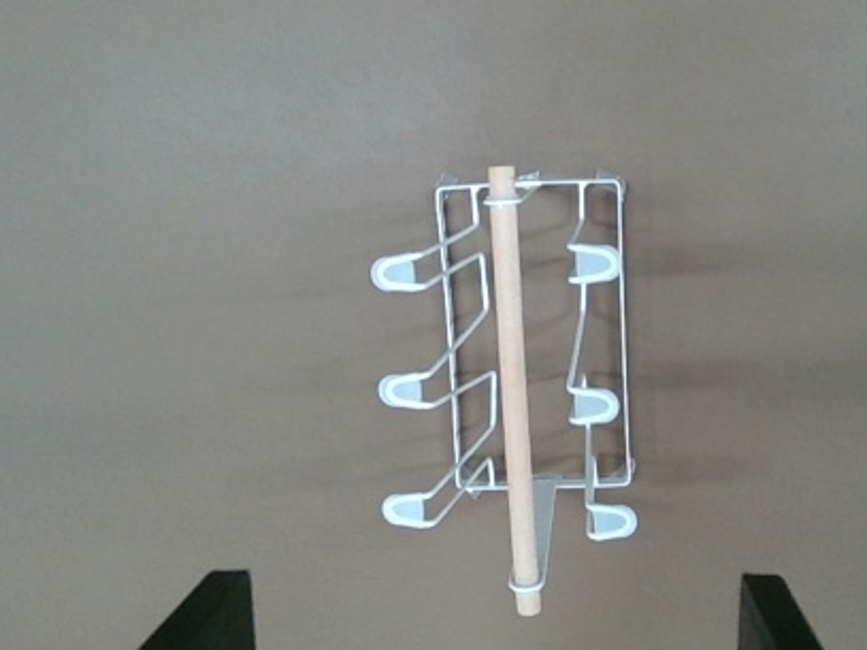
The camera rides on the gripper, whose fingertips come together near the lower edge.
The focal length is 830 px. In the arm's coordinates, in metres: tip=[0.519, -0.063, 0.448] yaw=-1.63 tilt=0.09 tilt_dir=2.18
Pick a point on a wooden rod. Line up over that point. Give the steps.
Wooden rod: pixel (501, 175)
Where the gripper would land: (575, 309)
Offset right in the picture ≈ -0.030 m
Offset up in the picture ≈ 0.094 m
Picture right, in the arm's axes = (cos(yaw), sin(yaw)) = (cos(-1.63), sin(-1.63)) = (-0.059, -0.998)
Picture up, in the arm's axes = (-sin(yaw), cos(yaw)) = (0.998, -0.059)
Move = offset right · picture right + offset up · picture up = -0.030 · (-0.059, -0.998) + 0.094 · (0.998, -0.059) = (0.096, 0.024) m
Goal = tip + move = (0.519, -0.063) + (0.096, 0.024) = (0.615, -0.039) m
Length of the move = √(0.096² + 0.024²) = 0.099 m
Lined up to begin with (within 0.02 m)? 0.099 ≥ 0.02, so no
